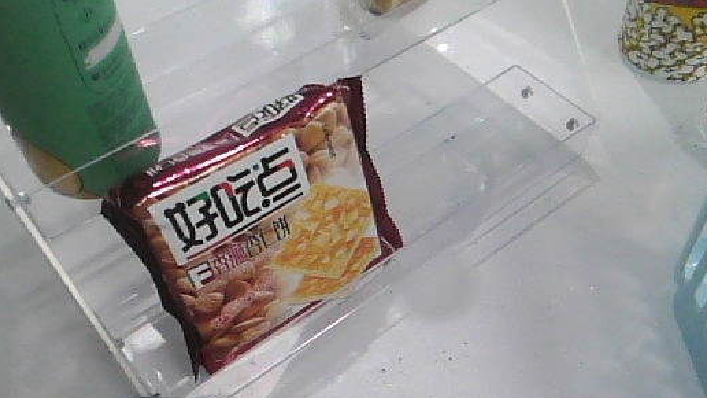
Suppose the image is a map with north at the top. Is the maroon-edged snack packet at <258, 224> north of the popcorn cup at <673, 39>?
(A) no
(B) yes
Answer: A
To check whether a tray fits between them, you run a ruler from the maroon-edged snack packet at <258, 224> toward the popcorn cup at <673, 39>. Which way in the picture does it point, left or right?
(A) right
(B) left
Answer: A
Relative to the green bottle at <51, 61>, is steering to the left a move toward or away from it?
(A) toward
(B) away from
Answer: A
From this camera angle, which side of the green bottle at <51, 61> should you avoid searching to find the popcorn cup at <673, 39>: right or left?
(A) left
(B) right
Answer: A
